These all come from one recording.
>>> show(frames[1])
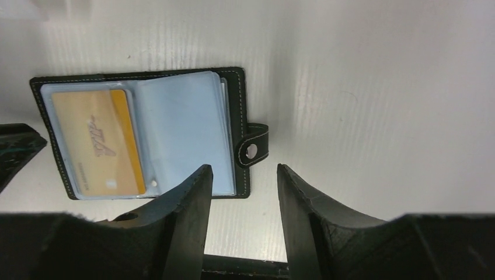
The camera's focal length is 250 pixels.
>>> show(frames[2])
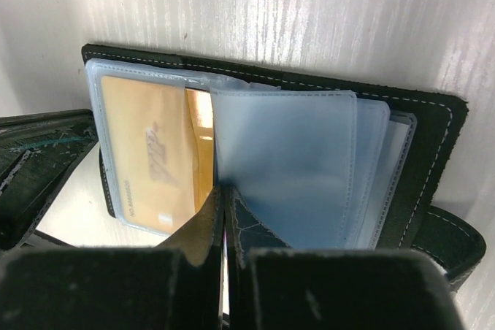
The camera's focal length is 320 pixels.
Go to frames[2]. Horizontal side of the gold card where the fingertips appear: right
